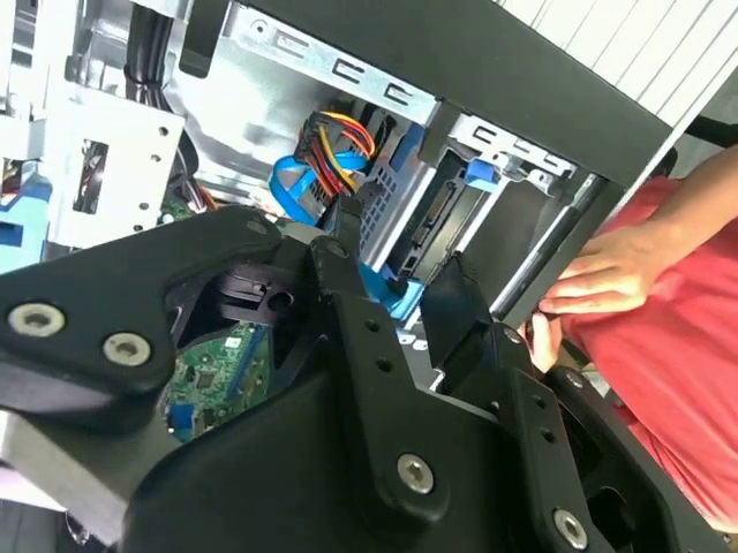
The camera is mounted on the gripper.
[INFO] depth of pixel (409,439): 6.8 centimeters.
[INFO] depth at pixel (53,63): 13.5 centimeters.
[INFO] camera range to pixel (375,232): 25.8 centimeters.
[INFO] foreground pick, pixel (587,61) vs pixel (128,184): Pixel (128,184).
